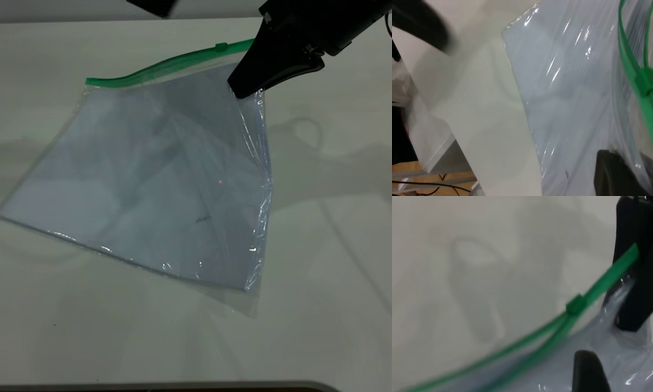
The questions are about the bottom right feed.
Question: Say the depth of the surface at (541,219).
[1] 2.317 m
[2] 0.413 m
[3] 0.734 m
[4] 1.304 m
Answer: 2

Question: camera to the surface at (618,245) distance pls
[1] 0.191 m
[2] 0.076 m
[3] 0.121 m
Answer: 1

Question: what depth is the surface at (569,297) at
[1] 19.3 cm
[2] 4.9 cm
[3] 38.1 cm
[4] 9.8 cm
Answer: 3

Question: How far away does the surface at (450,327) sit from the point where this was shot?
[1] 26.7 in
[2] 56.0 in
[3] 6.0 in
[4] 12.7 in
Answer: 4

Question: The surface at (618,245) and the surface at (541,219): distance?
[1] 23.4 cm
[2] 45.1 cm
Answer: 1

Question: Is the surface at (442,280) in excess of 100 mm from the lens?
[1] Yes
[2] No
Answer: 1

